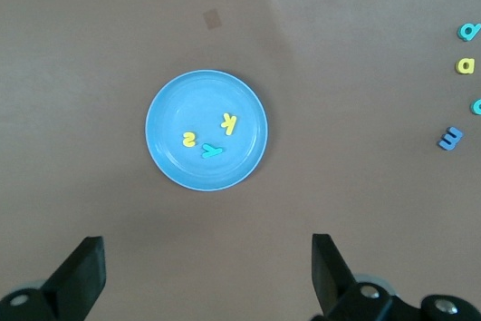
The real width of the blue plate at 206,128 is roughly 20cm.
